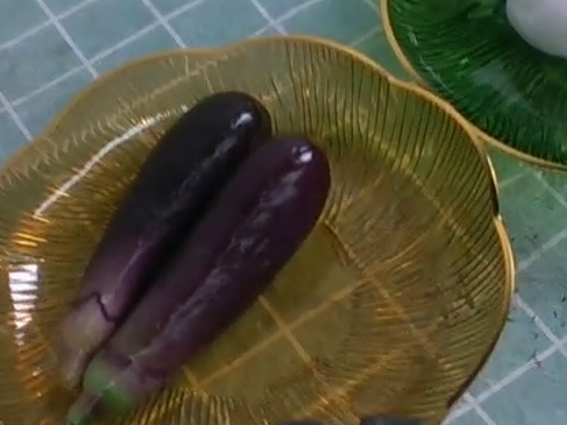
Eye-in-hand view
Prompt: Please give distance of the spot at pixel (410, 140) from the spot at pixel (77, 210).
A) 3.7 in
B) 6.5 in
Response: B

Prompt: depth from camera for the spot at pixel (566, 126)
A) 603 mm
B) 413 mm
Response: A

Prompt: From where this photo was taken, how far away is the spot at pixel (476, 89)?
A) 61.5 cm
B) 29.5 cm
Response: A

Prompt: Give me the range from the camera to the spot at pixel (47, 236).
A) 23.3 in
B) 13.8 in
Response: A

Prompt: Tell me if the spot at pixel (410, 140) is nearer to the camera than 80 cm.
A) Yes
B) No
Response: A

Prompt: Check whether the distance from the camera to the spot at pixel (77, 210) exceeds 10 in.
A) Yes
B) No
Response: A

